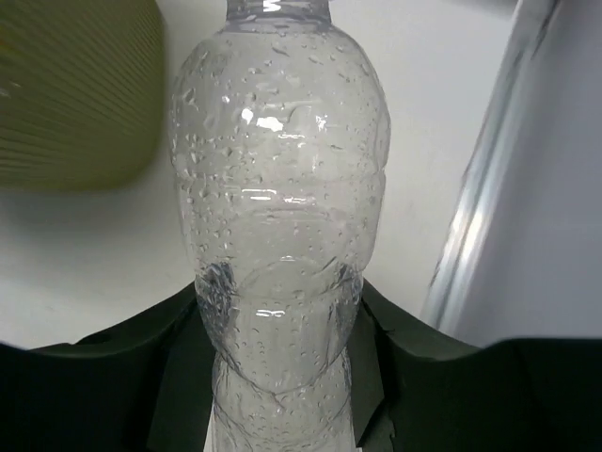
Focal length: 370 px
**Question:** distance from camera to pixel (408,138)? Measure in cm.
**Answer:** 32.4 cm

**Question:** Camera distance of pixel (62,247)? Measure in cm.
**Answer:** 33.9 cm

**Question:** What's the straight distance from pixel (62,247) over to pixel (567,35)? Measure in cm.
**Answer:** 49.4 cm

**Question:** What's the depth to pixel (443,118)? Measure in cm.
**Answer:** 32.2 cm

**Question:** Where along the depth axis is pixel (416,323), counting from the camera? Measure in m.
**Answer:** 0.089 m

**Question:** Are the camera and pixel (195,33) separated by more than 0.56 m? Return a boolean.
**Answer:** false

